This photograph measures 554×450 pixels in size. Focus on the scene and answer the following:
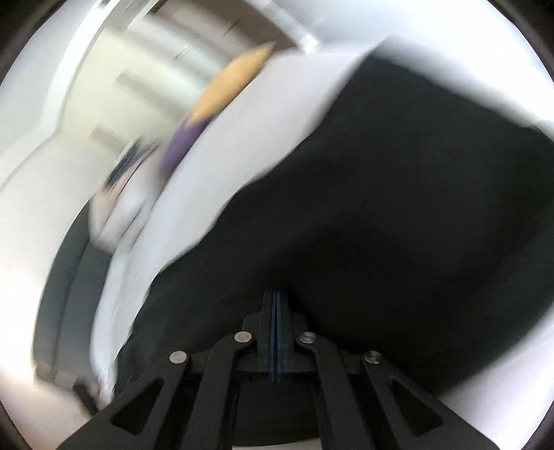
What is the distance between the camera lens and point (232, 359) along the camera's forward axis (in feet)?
0.222

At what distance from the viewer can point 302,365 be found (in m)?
0.069

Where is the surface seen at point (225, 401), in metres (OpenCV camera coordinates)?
(-0.015, 0.048, 0.048)

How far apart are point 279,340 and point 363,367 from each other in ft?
0.118

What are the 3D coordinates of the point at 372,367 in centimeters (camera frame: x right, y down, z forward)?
(3.5, 4.7, 6.2)

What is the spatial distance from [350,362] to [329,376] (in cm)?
1.5

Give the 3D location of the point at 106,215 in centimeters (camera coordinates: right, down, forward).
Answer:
(-101.1, -14.0, 96.2)

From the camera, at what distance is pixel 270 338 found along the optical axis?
0.275 feet

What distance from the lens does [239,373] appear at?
2.63 inches

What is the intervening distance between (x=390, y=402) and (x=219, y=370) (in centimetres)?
5.8

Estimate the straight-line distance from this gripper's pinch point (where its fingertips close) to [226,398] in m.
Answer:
0.082

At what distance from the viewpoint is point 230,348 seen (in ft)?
0.242

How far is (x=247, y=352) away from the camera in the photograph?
76 mm

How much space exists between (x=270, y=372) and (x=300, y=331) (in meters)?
0.026

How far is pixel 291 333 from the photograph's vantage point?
85 millimetres

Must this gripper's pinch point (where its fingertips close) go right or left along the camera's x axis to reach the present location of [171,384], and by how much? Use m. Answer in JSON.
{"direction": "left", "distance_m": 0.036}

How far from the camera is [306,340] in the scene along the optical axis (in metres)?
0.080

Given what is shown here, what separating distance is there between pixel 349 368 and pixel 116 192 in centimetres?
130.5

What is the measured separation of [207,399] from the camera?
4.8 cm

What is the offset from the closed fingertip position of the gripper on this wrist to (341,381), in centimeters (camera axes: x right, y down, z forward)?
(2.0, 0.9, -7.4)
